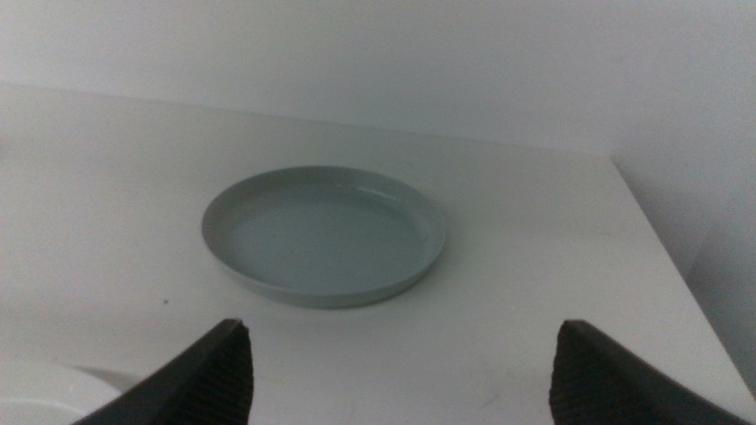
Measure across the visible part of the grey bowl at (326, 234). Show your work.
Real span ≈ 19.1 cm
Edges: (203, 237), (444, 237)
Span in the image = 444 - 203 = 241 px
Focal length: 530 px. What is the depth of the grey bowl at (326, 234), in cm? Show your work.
Depth = focal length · real span / span in the image = 530 · 19.1 / 241 = 42.0 cm
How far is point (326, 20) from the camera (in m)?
0.595
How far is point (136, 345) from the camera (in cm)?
32.1
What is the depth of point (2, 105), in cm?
59.0
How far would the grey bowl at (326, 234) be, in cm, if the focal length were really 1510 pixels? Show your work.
Depth = focal length · real span / span in the image = 1510 · 19.1 / 241 = 119.7 cm
